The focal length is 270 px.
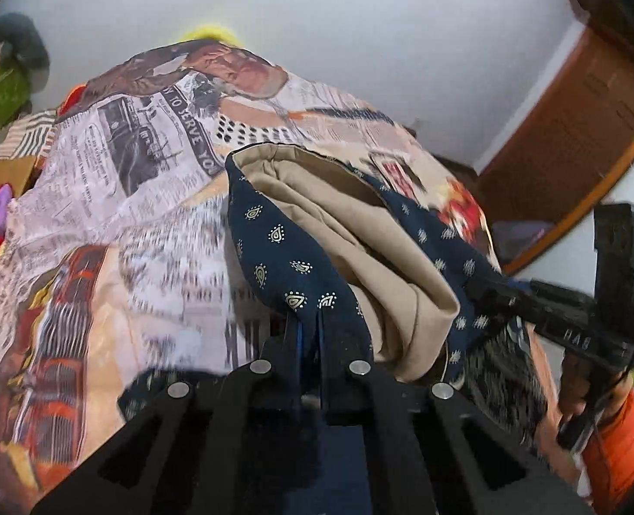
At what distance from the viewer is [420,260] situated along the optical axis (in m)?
0.166

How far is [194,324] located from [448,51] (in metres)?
1.686

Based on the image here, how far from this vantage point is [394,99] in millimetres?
1307

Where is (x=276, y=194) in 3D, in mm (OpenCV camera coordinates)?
(-30, -47, 193)

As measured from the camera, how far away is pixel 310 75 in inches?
43.20

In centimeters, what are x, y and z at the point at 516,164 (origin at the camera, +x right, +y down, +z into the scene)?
(154.4, -69.7, 153.9)

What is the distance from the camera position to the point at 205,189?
298 mm

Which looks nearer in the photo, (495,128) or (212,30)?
(212,30)

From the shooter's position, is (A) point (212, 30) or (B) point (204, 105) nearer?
(B) point (204, 105)

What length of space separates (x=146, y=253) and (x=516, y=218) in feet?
7.141

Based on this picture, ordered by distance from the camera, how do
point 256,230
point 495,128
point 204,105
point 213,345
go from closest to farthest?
point 256,230, point 213,345, point 204,105, point 495,128

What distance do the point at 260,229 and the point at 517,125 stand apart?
7.557 ft

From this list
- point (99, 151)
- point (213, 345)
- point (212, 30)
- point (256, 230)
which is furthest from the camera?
point (212, 30)

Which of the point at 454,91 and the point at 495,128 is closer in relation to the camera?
the point at 454,91

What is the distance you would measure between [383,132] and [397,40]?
1.028 m

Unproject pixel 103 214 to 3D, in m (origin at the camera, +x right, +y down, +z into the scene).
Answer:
(-0.256, -0.049, 0.242)

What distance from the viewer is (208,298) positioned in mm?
209

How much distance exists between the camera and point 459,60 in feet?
3.523

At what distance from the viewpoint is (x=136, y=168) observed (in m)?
0.271

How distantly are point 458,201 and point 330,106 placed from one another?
298 millimetres

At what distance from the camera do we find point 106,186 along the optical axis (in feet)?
0.810

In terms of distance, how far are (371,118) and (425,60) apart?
112.1 cm

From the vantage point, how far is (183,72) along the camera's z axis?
334 millimetres
